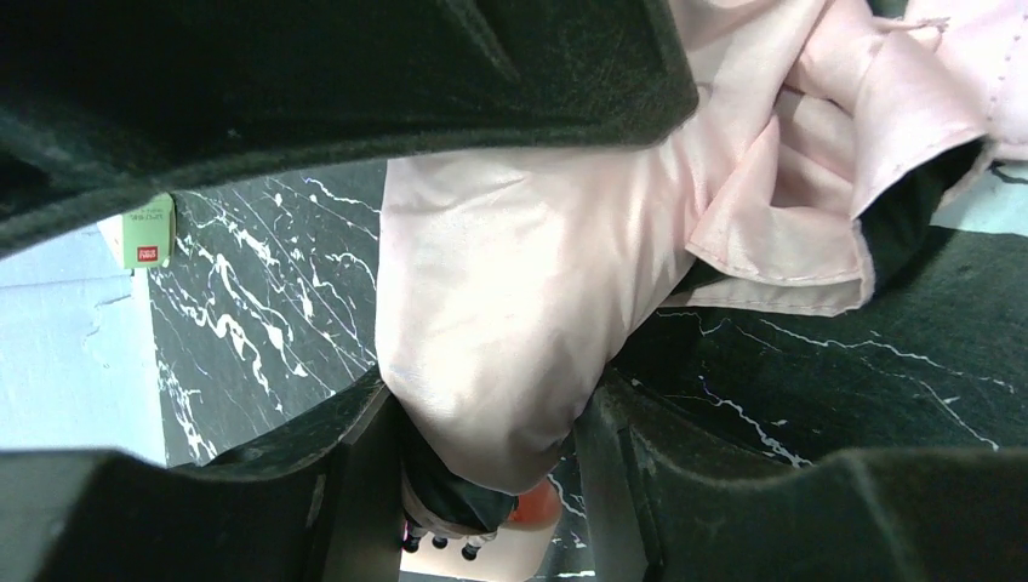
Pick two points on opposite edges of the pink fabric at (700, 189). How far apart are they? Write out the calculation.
Actual size ≈ 11.2 cm
Edge pixels: (381, 367), (937, 58)
Apparent size = √((937 - 381)² + (367 - 58)²) = 636 px
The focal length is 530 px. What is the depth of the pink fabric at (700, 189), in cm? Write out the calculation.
Depth = focal length × actual size / apparent size = 530 × 11.2 / 636 = 9.3 cm
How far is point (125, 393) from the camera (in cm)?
51.6
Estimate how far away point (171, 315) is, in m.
0.435
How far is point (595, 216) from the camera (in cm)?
9.4
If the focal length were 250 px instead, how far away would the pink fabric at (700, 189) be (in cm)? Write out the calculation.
Depth = focal length × actual size / apparent size = 250 × 11.2 / 636 = 4.4 cm
